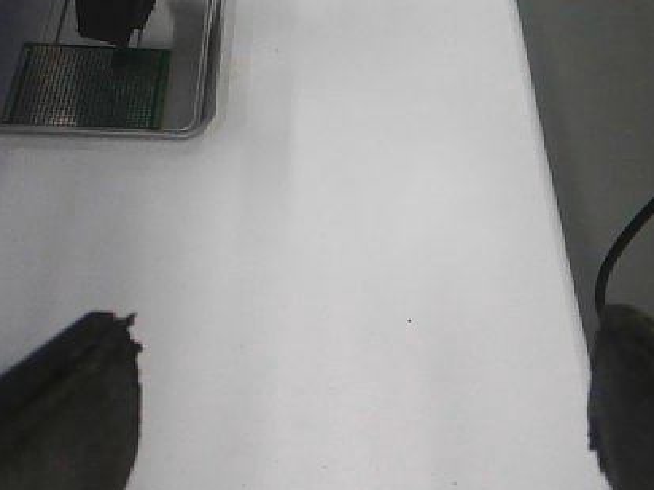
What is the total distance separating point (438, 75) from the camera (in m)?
0.436

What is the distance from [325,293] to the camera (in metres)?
0.370

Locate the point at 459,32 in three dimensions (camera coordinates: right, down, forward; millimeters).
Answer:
(78, -126, 453)

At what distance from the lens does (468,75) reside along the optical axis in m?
0.437

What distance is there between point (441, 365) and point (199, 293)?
0.115 m

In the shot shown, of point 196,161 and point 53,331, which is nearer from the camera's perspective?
point 53,331

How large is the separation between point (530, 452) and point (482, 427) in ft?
0.073

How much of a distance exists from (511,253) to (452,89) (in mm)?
105

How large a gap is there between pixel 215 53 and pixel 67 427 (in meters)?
0.365

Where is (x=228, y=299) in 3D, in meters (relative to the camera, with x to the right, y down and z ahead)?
(-0.045, 0.025, 0.366)

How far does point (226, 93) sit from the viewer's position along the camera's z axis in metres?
0.421

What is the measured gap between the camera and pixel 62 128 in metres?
0.399

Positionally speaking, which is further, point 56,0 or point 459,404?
point 56,0

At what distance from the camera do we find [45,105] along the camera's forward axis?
407mm

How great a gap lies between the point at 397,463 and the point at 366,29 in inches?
9.69

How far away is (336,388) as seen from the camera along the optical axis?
349mm

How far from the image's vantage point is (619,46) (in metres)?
1.321

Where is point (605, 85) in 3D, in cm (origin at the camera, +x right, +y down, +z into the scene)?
(46.7, -26.8, 128.1)

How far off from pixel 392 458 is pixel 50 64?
27.0 cm

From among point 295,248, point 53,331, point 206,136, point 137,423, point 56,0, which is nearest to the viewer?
point 137,423

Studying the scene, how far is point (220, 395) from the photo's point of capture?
13.59 inches

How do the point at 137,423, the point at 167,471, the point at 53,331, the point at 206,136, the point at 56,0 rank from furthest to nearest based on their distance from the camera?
the point at 56,0, the point at 206,136, the point at 53,331, the point at 167,471, the point at 137,423

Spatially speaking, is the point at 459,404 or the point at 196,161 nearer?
the point at 459,404
